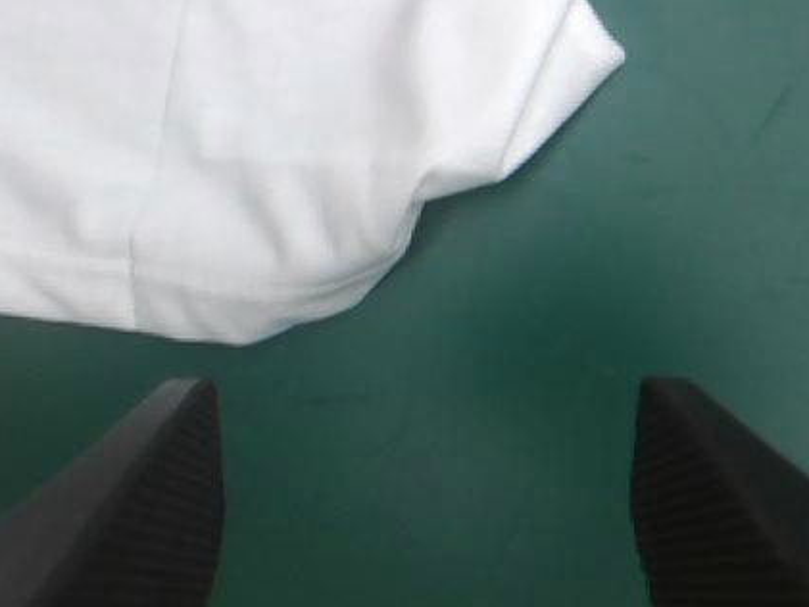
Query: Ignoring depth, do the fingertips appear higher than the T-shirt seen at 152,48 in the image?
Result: no
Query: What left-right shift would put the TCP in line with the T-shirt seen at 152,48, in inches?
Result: 3.0 inches left
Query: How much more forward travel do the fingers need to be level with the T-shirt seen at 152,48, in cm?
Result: 16.8 centimetres
